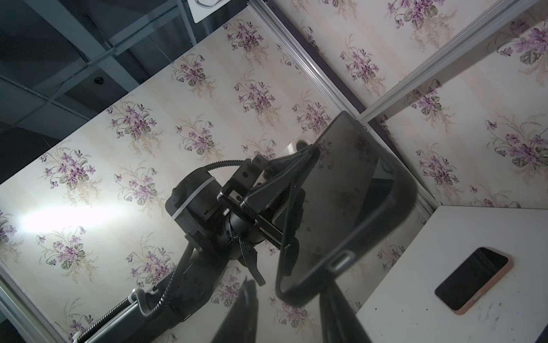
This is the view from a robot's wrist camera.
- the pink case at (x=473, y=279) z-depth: 16.9 in
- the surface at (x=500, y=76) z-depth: 15.6 in
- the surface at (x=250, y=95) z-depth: 29.4 in
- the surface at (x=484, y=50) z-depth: 15.5 in
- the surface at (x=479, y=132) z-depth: 19.1 in
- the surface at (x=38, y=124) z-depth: 90.3 in
